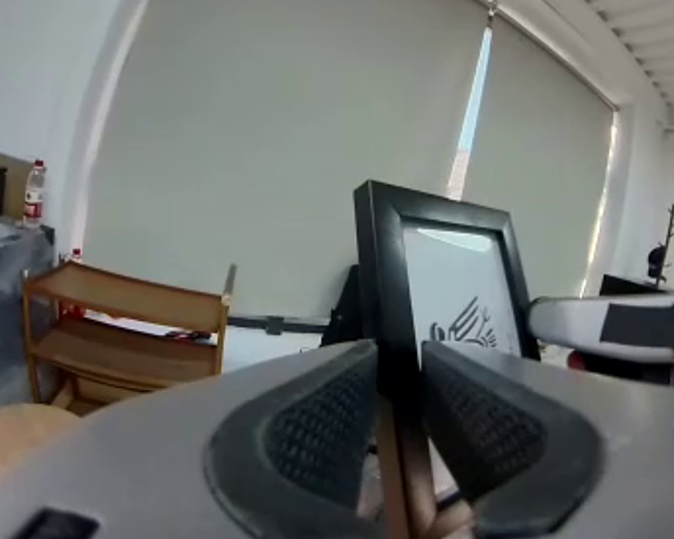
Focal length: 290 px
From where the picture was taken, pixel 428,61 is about 53.0 in away.
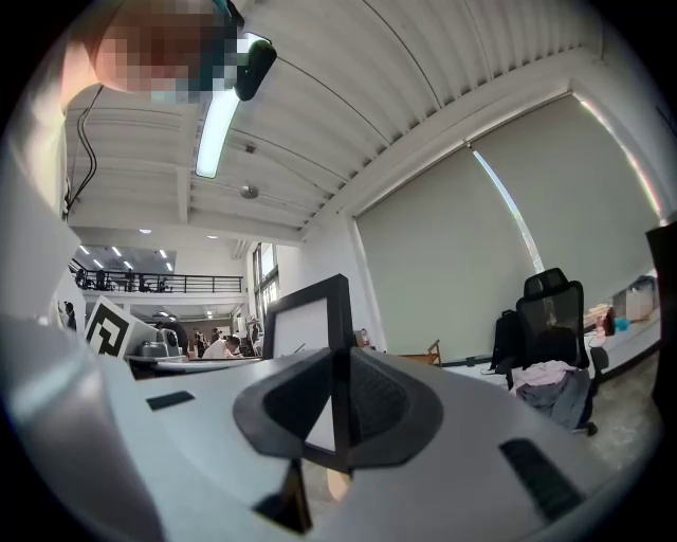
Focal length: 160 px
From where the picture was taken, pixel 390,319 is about 78.2 in away.
